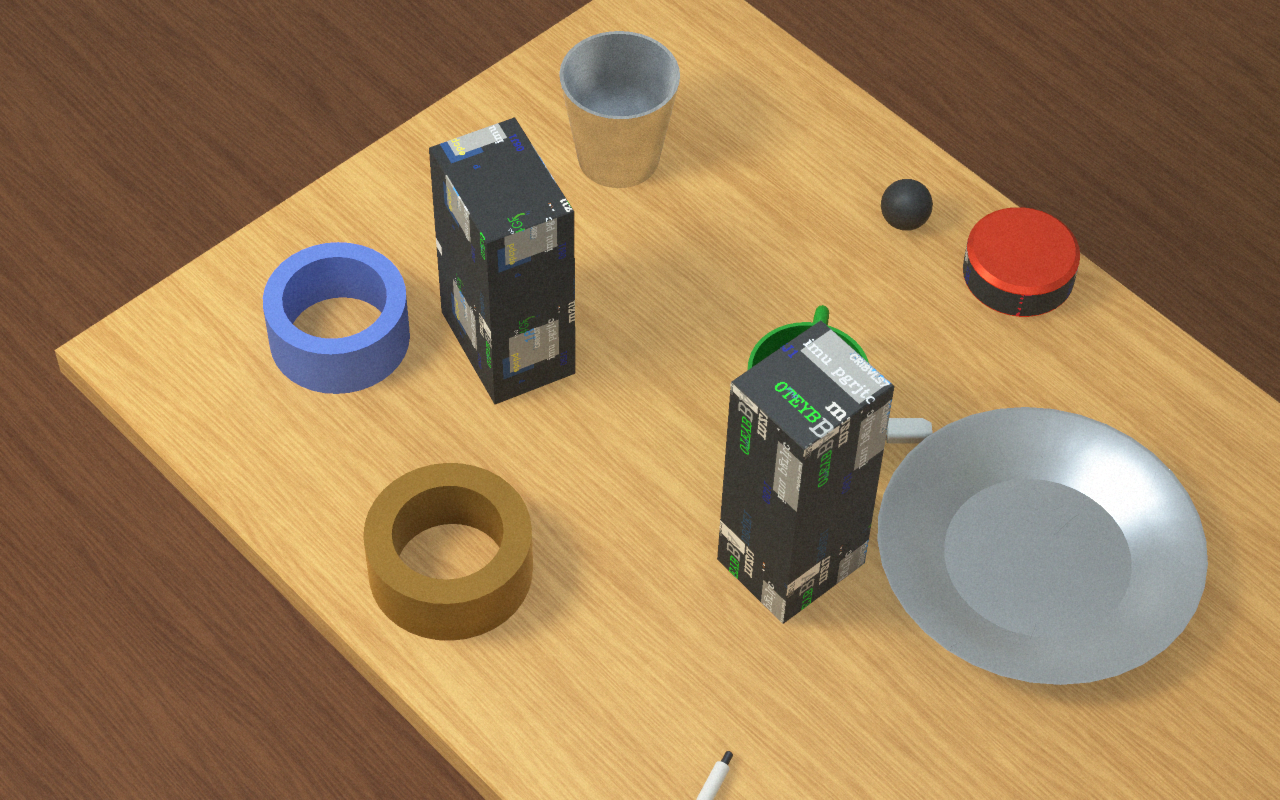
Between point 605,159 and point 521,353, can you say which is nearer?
point 521,353

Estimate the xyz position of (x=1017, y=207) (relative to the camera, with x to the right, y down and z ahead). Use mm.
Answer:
(287, -147, 1894)

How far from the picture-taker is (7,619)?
2429 millimetres

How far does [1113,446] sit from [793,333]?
243mm

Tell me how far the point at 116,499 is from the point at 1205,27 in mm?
1377

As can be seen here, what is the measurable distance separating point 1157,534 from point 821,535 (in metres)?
0.260

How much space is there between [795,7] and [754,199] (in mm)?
1055

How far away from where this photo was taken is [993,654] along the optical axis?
1.679m

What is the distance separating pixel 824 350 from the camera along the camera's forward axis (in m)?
1.586

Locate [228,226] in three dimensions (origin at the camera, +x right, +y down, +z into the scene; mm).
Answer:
(-451, -190, 2728)

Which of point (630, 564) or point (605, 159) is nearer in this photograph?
point (630, 564)

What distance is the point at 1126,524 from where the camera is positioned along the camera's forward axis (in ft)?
5.763

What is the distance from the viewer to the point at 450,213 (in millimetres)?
1728

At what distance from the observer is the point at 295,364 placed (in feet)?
5.916

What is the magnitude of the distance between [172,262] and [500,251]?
3.604 ft

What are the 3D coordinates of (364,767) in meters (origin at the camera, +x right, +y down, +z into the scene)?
(-0.259, 0.346, 2.341)

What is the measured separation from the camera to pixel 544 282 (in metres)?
1.730

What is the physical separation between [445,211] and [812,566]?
0.356 meters

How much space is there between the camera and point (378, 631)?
170.2cm

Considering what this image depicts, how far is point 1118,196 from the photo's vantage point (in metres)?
2.775
